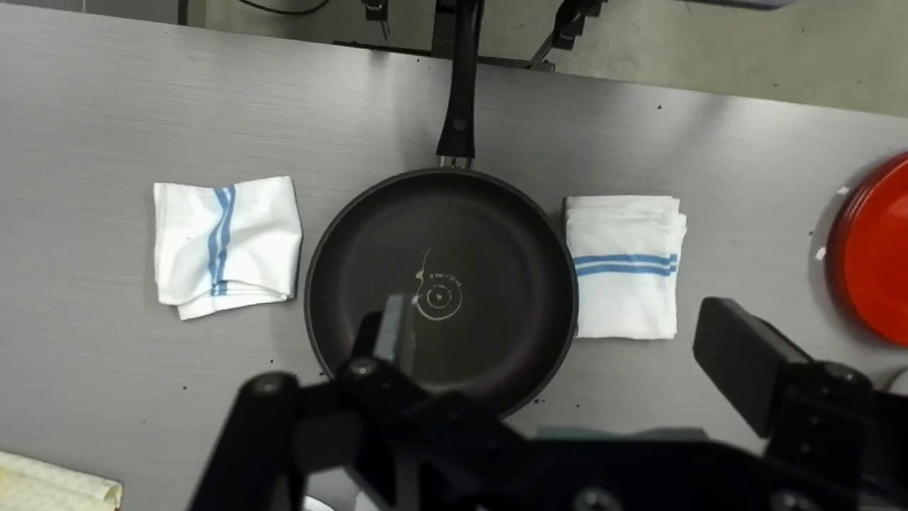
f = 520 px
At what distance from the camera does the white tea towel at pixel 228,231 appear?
24.4 inches
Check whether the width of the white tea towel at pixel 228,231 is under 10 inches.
Yes
